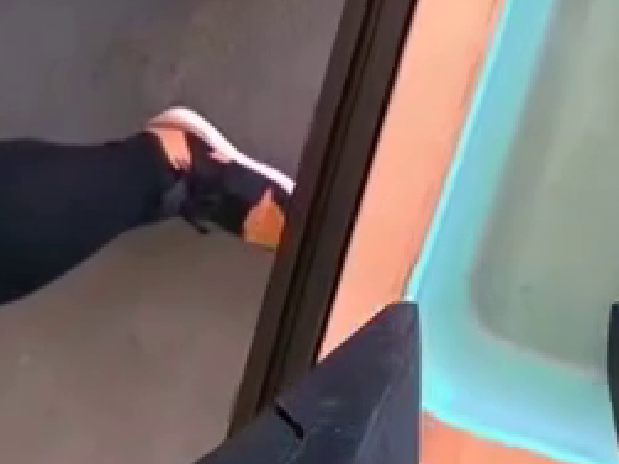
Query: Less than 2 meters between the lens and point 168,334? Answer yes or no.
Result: Yes.
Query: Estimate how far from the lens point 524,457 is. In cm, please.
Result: 23.3
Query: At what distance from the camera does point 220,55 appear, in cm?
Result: 106.3
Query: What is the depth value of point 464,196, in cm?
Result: 23.5
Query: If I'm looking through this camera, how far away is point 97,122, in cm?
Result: 111.2
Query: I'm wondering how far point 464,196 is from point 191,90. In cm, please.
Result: 88.1
